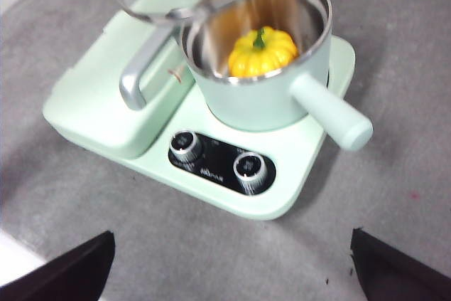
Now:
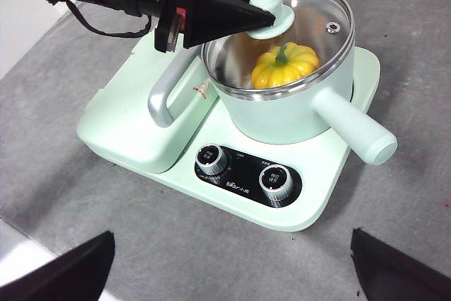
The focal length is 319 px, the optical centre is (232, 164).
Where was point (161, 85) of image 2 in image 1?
[134, 66]
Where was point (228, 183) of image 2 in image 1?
[202, 170]
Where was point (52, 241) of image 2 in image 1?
[16, 228]
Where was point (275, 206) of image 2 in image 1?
[249, 194]
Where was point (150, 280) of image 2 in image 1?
[120, 268]
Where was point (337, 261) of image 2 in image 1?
[308, 249]
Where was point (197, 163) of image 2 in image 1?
[170, 149]
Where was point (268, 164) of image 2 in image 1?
[243, 152]
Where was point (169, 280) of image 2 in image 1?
[140, 268]
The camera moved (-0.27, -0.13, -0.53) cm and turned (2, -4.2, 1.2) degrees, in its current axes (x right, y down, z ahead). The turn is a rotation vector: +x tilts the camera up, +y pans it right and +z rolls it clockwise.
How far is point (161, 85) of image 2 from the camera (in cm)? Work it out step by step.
Match in image 1: (134, 66)
Lens distortion: small
Corrected for the turn = (134, 66) rotated by (-2, 4.2, -1.2) degrees = (158, 82)
Parallax in x = 158 - 161 = -3 px, too small to triangulate
Depth by eye ≈ 37.6 cm
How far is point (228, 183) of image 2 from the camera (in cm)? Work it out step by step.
Match in image 1: (202, 170)
Lens distortion: small
Corrected for the turn = (202, 170) rotated by (-2, 4.2, -1.2) degrees = (226, 181)
Parallax in x = 226 - 228 = -2 px, too small to triangulate
Depth by eye ≈ 36.2 cm
